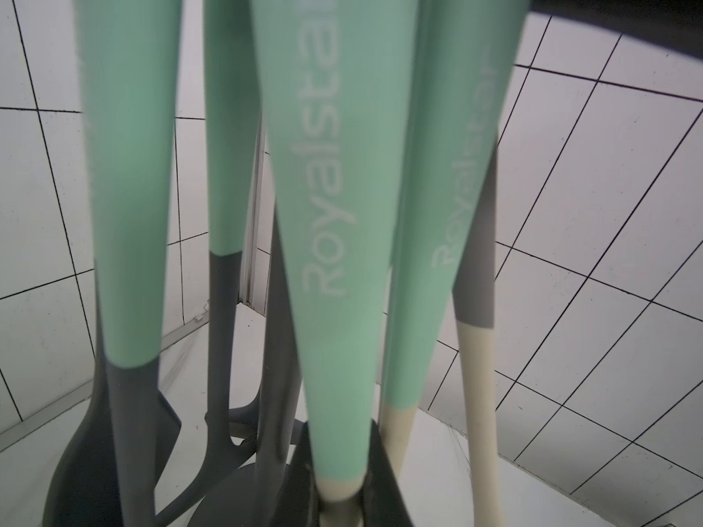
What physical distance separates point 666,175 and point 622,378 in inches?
8.51

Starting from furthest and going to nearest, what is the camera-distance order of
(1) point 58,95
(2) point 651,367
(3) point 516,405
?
(3) point 516,405 → (2) point 651,367 → (1) point 58,95

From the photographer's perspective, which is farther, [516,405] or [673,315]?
[516,405]

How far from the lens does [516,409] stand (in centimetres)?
43.0

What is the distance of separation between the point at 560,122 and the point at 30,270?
55.9 centimetres

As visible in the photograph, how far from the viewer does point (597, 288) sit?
34.1 cm

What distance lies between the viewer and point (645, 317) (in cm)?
33.0

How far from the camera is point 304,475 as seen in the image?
0.225ft

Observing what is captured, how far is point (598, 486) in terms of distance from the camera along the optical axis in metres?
0.412

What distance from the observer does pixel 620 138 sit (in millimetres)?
294

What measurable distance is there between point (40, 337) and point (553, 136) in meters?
0.595

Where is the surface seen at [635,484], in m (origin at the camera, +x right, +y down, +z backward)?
(0.362, 0.265, -0.390)

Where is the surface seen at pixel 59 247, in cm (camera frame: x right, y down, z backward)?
(-31.6, -1.6, -30.6)

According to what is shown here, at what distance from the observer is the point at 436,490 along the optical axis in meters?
0.351

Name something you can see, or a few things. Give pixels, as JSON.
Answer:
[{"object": "spatula", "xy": [328, 228]}]

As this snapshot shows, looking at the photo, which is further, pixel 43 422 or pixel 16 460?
pixel 43 422

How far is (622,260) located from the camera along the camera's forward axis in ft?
1.060

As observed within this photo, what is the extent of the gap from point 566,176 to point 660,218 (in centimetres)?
9.0
